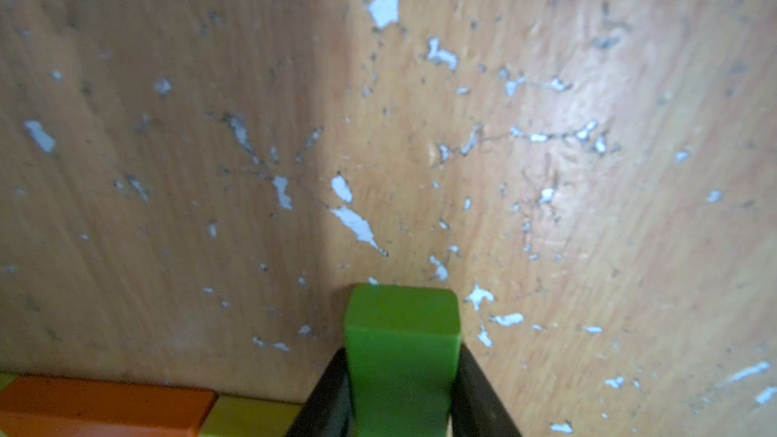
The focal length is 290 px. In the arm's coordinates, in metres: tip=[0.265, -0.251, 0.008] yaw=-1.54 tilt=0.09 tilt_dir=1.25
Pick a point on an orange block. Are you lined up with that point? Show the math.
Orange block: pixel (97, 407)
Going straight down, the gripper lands at: (398, 363)
Error right in the picture: about -0.111 m
Error up in the picture: about -0.023 m
Picture right, in the arm's axes = (cos(yaw), sin(yaw)) = (cos(-1.54), sin(-1.54)) = (0.031, -1.000)
Picture up, in the arm's axes = (-sin(yaw), cos(yaw)) = (1.000, 0.031)
Move = error right * picture right + error up * picture up = -0.111 * (0.031, -1.000) + (-0.023) * (1.000, 0.031) = (-0.026, 0.110) m
Goal = tip + move = (0.265, -0.251) + (-0.026, 0.110) = (0.239, -0.141) m
Distance to move = sqrt((-0.026)^2 + 0.110^2) = 0.113 m
Lined up (within 0.02 m)? 0.113 >= 0.02, so no
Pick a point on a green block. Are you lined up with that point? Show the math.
Green block: pixel (402, 341)
Going straight down, the gripper lands at: (398, 363)
Error right in the picture: about 0.002 m
Error up in the picture: about 0.026 m
Picture right, in the arm's axes = (cos(yaw), sin(yaw)) = (cos(-1.54), sin(-1.54)) = (0.031, -1.000)
Picture up, in the arm's axes = (-sin(yaw), cos(yaw)) = (1.000, 0.031)
Move = error right * picture right + error up * picture up = 0.002 * (0.031, -1.000) + 0.026 * (1.000, 0.031) = (0.026, -0.001) m
Goal = tip + move = (0.265, -0.251) + (0.026, -0.001) = (0.291, -0.252) m
Distance to move = sqrt(0.026^2 + (-0.001)^2) = 0.026 m
Lined up (within 0.02 m)? 0.026 >= 0.02, so no
